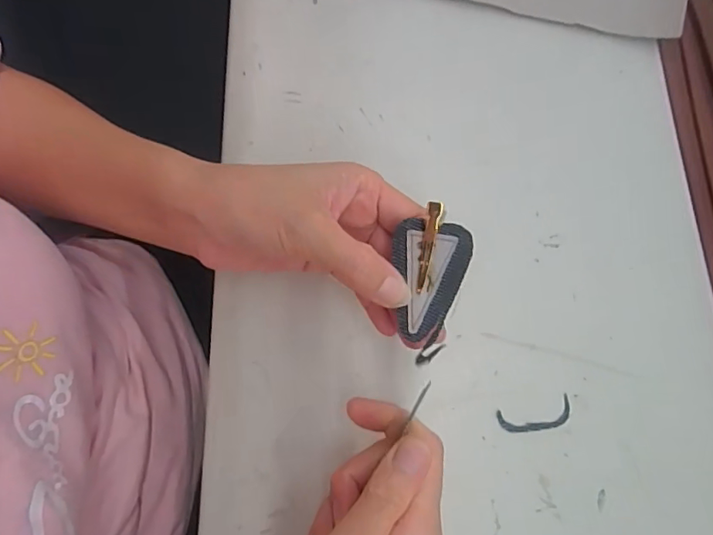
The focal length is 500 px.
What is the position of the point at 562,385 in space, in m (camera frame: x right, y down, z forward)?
(0.126, 0.071, 0.293)

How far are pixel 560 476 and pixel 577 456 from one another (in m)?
0.02

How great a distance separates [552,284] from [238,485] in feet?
0.74

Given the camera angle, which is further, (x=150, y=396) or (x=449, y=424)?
(x=150, y=396)

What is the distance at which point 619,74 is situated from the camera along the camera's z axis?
337 mm

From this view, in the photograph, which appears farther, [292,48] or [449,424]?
[292,48]

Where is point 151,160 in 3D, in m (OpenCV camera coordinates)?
(-0.108, -0.057, 0.270)

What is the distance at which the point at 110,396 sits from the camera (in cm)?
34.6

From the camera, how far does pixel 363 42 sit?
0.34 metres

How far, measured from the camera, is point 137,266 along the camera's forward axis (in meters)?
0.45

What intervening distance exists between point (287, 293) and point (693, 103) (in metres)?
0.30

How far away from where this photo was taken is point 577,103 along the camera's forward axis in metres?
0.34

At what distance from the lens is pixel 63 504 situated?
0.26 m

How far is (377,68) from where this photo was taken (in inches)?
13.40

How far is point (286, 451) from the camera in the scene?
0.951ft

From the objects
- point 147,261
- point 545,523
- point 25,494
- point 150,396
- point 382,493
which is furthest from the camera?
point 147,261

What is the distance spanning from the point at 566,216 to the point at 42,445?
32.9 centimetres

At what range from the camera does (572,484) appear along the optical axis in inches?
11.10

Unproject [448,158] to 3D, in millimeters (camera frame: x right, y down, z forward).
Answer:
(61, -72, 327)

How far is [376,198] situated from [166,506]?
29.1 cm

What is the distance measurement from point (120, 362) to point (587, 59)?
39.4 cm

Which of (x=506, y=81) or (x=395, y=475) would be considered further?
(x=506, y=81)

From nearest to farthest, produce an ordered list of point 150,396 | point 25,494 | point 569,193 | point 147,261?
point 25,494
point 569,193
point 150,396
point 147,261
